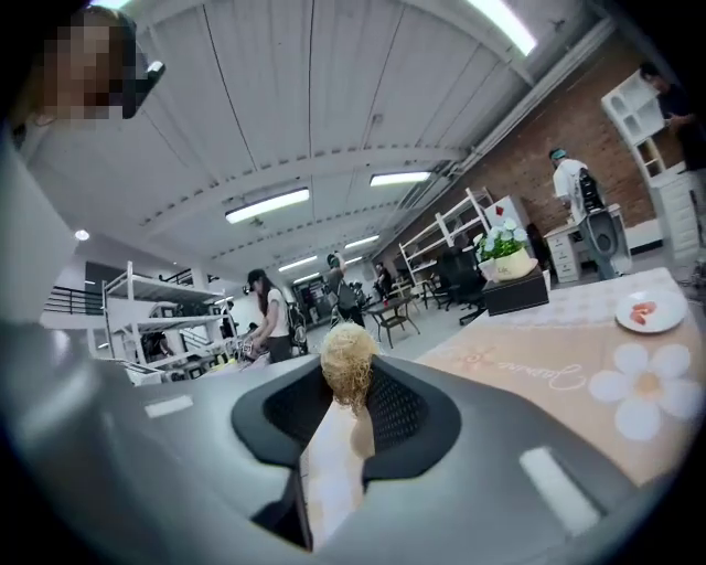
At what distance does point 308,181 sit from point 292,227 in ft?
4.740

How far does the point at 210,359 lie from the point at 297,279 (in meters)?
3.252

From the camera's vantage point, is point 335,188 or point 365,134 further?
point 335,188

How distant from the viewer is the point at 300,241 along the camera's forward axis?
4285 mm

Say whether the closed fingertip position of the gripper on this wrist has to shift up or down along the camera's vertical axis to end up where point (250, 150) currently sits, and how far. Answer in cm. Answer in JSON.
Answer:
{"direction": "up", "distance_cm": 147.6}

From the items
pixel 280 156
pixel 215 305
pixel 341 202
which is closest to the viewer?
pixel 280 156

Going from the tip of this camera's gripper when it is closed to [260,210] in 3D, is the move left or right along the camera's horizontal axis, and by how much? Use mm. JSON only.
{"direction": "left", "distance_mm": 1251}

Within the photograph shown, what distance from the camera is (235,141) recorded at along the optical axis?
1.257m

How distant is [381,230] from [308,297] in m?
2.971

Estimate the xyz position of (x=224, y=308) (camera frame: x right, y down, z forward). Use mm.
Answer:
(-2391, 626, 2631)

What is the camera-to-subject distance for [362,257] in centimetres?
484.9

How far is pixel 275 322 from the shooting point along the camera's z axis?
138.9cm

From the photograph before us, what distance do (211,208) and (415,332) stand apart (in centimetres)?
380.3

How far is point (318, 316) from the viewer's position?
4438 mm

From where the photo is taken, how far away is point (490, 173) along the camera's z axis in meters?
2.336

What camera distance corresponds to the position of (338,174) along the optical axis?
96.66 inches

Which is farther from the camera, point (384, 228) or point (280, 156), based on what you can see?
point (384, 228)

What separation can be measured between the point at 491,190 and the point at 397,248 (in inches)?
117.70

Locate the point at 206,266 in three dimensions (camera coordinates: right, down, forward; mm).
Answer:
(-3270, -192, 3032)

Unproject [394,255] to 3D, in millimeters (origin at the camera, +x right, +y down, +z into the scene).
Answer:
(1295, -605, 5000)

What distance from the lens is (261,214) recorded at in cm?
267.0

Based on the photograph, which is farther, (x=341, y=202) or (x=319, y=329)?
(x=319, y=329)

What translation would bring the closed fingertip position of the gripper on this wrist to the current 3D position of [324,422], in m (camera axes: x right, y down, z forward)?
(-0.054, 0.272, 0.187)

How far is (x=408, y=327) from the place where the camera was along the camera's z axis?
9.912 feet

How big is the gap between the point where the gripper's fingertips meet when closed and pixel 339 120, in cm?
231.9

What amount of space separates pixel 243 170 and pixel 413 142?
2.544 m

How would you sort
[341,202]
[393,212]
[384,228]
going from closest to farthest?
[341,202]
[393,212]
[384,228]
